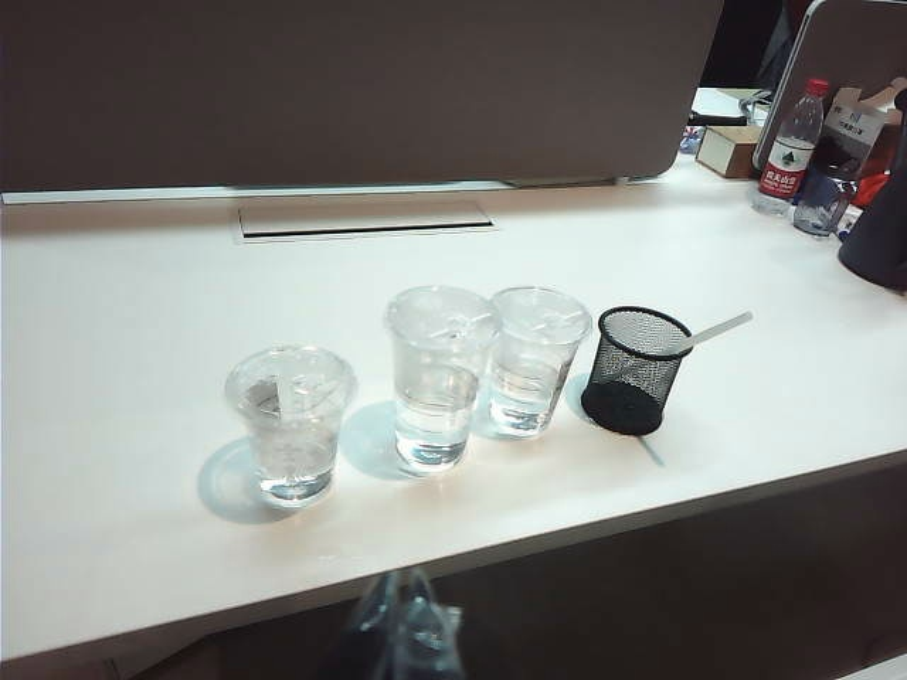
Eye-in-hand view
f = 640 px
<question>Could you tell me the width of the cup seen at x=291, y=393? Tell me briefly.</question>
<answer>roughly 7.7 cm</answer>
<question>How far away from the viewer does the cup seen at x=291, y=393 sit? Tell me briefly.</question>
<answer>Maybe 50.6 cm.</answer>
<question>What is the maximum extent of the cup seen at x=291, y=393? Tell me briefly.</question>
<answer>Around 12.2 cm, longest side.</answer>
